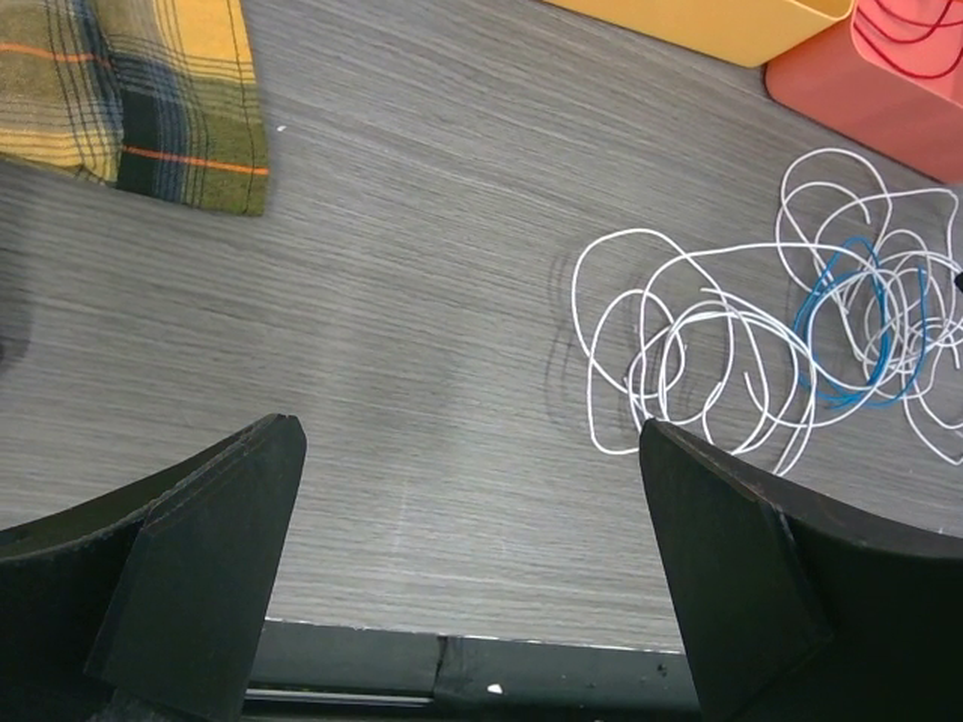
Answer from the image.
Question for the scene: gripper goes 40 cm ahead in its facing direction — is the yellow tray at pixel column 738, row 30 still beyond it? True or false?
false
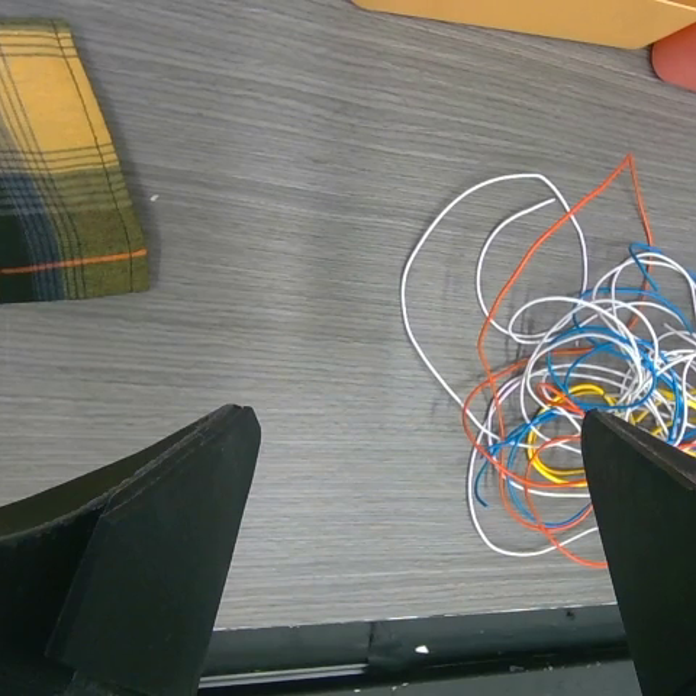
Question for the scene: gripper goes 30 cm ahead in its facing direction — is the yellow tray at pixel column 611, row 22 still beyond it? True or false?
false
